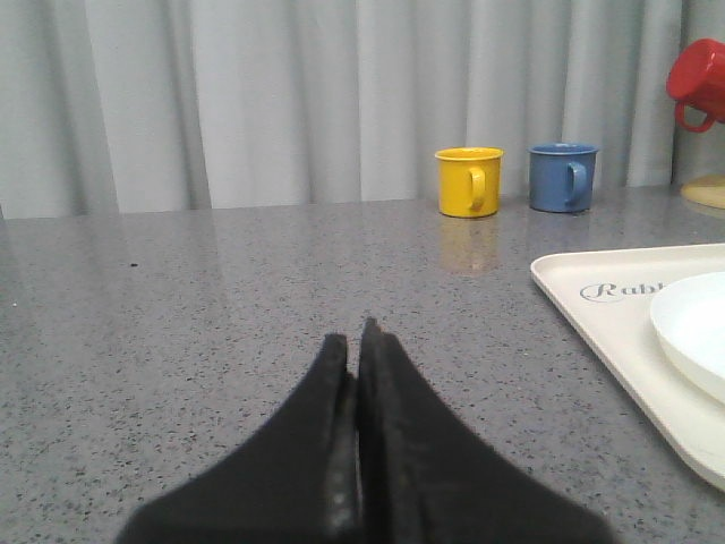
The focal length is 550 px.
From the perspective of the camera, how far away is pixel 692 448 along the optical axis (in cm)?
24.3

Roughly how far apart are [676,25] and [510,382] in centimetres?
58.6

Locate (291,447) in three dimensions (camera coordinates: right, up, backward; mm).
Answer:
(-10, -27, -75)

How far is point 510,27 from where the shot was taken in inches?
26.37

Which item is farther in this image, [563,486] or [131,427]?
[131,427]

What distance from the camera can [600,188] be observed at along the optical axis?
2.395 ft

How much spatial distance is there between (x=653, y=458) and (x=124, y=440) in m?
0.244

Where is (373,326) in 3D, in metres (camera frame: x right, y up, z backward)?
(0.002, -0.018, -0.125)

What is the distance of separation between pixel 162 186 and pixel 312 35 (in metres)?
0.268

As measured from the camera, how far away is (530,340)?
34.5 centimetres

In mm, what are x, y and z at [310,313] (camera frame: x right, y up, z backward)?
(-38, -48, -403)

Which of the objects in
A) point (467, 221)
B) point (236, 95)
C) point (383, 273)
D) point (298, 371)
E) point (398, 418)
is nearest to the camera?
point (398, 418)

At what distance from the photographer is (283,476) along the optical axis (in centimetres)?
6.7

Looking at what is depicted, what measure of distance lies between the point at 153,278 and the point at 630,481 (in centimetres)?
40.2

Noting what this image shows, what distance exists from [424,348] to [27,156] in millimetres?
600

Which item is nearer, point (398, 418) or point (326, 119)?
point (398, 418)

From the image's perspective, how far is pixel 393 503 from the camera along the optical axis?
7.1cm

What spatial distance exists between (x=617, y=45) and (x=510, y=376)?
21.37 inches

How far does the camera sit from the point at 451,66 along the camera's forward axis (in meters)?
0.689

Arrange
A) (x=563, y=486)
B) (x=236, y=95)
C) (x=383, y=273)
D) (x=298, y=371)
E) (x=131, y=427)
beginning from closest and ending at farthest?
1. (x=563, y=486)
2. (x=131, y=427)
3. (x=298, y=371)
4. (x=383, y=273)
5. (x=236, y=95)

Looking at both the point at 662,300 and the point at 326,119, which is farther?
the point at 326,119

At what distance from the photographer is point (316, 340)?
36.2 centimetres

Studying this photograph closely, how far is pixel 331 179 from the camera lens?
0.728 m
